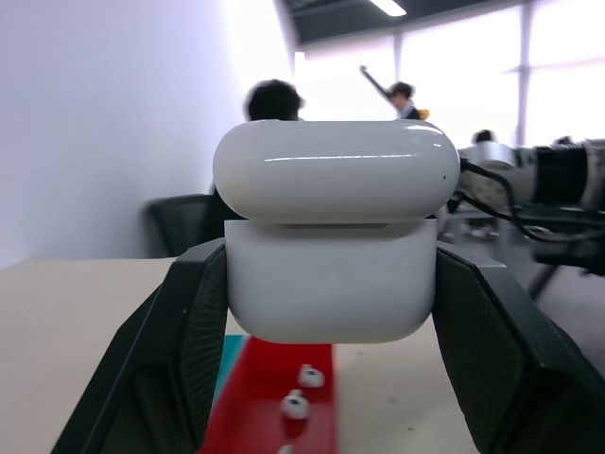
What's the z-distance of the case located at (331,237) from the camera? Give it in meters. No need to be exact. 0.09 meters
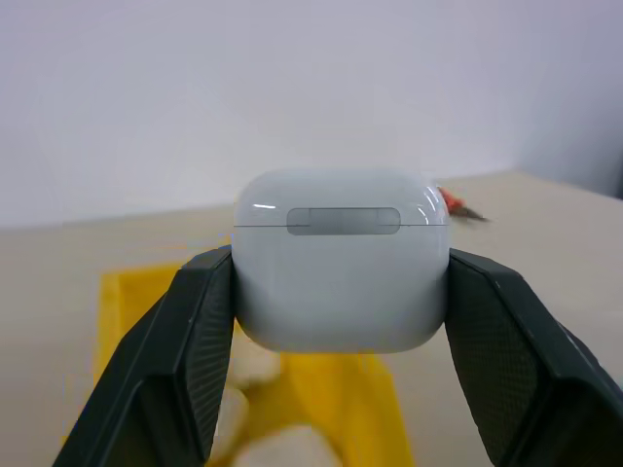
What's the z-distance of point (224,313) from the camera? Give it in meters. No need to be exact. 0.08 meters
